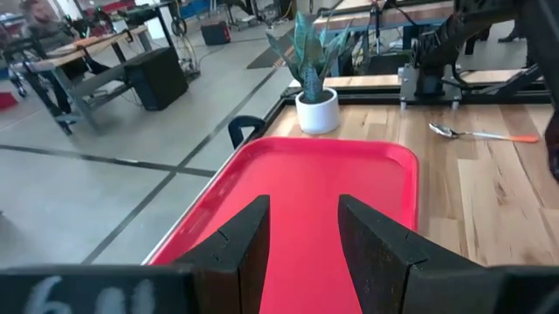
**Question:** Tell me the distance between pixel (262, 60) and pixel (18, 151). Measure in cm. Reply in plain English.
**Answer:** The Euclidean distance from pixel (262, 60) to pixel (18, 151) measures 330 cm.

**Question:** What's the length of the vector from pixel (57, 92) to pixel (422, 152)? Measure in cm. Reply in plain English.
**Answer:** The direct distance between pixel (57, 92) and pixel (422, 152) works out to 389 cm.

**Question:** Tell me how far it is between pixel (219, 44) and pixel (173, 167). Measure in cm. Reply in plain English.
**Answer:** The Euclidean distance from pixel (219, 44) to pixel (173, 167) measures 402 cm.

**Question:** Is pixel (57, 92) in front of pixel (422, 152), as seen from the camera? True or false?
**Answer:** False.

